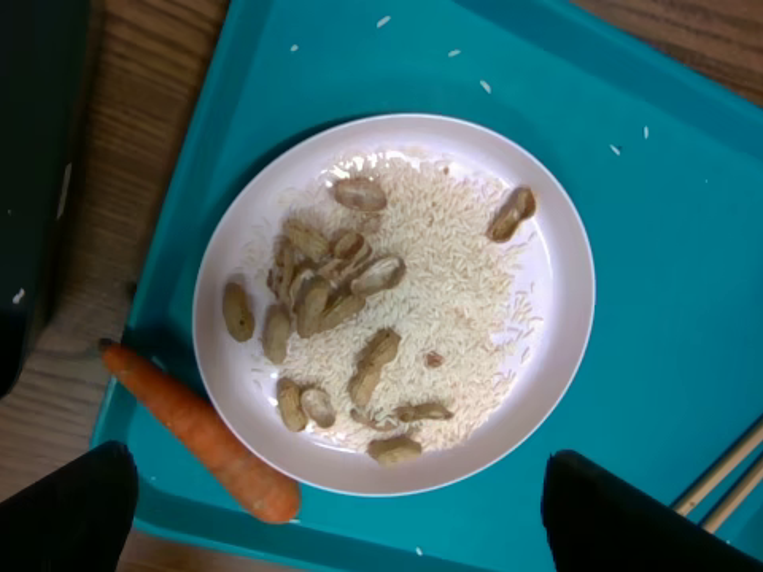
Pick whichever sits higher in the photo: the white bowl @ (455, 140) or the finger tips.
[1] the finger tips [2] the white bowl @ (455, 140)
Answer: [2] the white bowl @ (455, 140)
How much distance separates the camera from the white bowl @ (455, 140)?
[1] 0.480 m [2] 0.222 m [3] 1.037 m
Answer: [2] 0.222 m
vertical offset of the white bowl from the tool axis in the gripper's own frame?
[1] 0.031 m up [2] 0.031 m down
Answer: [1] 0.031 m up
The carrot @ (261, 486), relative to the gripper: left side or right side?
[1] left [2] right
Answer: [1] left
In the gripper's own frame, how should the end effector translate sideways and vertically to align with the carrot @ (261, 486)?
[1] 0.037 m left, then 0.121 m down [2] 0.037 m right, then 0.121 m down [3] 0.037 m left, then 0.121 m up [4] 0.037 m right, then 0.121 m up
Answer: [1] 0.037 m left, then 0.121 m down
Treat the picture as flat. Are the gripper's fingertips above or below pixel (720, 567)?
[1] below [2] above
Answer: [2] above
